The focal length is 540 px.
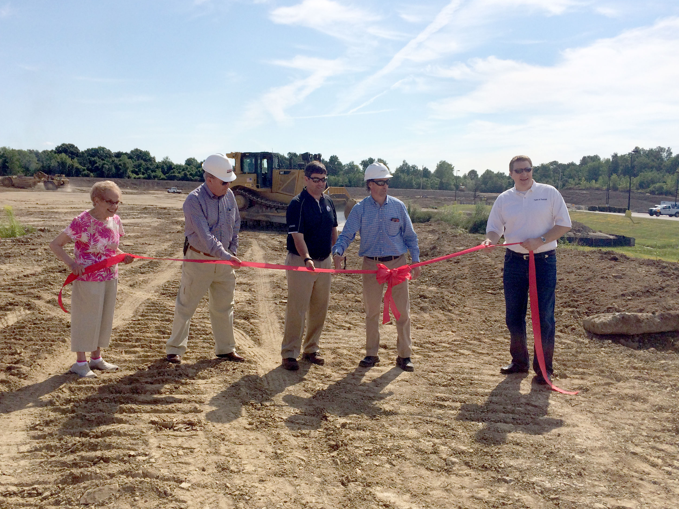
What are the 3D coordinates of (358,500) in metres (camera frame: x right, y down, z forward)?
(0.11, 1.38, 3.04)

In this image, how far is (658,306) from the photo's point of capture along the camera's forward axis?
7408 mm

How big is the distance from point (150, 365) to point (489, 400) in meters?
3.10

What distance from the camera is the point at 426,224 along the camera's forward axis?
72.9ft

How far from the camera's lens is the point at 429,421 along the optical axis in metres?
4.10

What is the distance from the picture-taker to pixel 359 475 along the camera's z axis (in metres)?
3.31

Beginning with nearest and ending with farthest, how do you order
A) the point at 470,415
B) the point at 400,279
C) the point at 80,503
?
the point at 80,503
the point at 470,415
the point at 400,279

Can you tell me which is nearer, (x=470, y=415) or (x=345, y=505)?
(x=345, y=505)

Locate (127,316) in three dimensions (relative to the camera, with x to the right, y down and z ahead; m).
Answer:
(-2.73, 0.80, 6.94)

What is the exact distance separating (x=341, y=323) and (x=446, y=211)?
1848 cm

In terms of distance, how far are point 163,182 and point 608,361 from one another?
63514mm

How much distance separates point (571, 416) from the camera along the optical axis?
167 inches

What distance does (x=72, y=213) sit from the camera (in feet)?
73.3

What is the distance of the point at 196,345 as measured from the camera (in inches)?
229

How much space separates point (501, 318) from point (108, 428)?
18.2 ft

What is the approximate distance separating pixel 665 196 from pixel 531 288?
282 ft

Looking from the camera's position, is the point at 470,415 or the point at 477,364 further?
the point at 477,364

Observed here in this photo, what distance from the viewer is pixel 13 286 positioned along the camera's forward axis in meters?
8.24

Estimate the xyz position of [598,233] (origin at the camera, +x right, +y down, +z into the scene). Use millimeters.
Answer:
(8696, -715, 18193)

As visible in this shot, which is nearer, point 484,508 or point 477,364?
point 484,508

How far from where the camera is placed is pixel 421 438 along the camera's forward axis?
381 centimetres

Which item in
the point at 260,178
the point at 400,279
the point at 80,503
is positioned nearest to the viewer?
the point at 80,503

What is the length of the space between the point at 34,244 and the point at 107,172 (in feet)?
204
